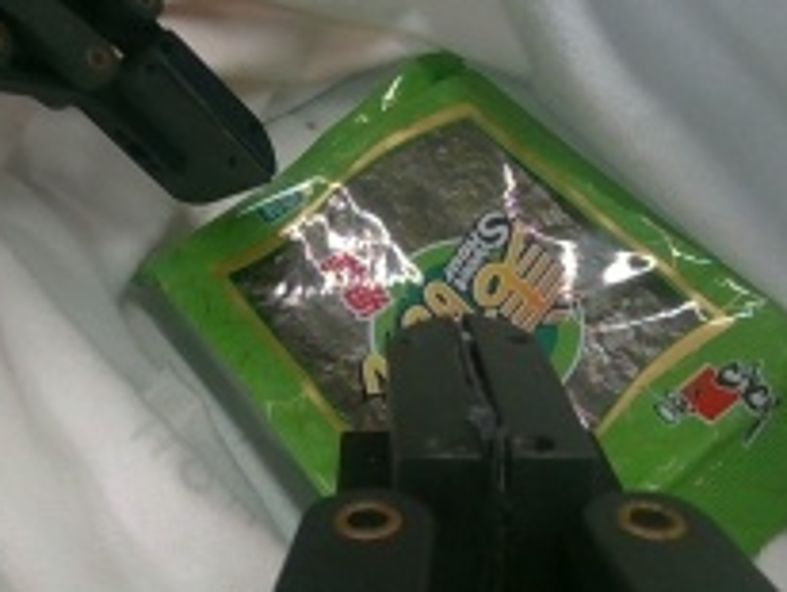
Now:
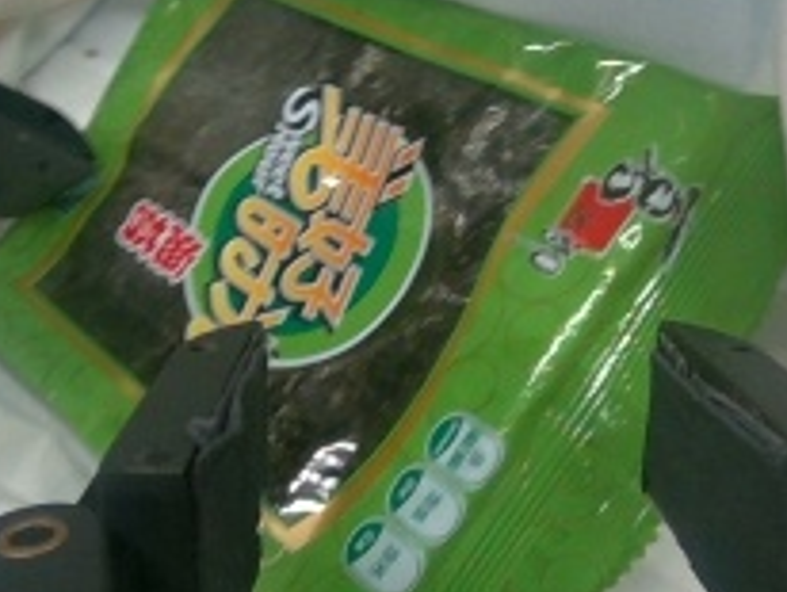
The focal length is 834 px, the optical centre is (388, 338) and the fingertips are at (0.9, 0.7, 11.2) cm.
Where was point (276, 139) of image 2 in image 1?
[469, 244]
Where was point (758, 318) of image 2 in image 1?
out of view
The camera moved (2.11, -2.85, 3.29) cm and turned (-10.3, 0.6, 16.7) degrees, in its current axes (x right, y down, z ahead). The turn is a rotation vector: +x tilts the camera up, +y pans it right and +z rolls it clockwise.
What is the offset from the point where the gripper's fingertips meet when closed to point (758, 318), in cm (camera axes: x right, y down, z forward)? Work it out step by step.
Match in image 1: out of view, so can't triangulate
Depth by eye ≈ 15.3 cm
Right of the camera = (x - centre x) × depth / focal length = (758 - 388) × 15.3 / 834 = 6.8 cm
Down from the camera = (y - centre y) × depth / focal length = (318 - 338) × 15.3 / 834 = -0.4 cm
From the fingertips = (right, down, depth) - fingertips = (6.8, -0.4, 15.3) - (0.9, 0.7, 11.2) = (5.9, -1.1, 4.1) cm
Between the fingers? no
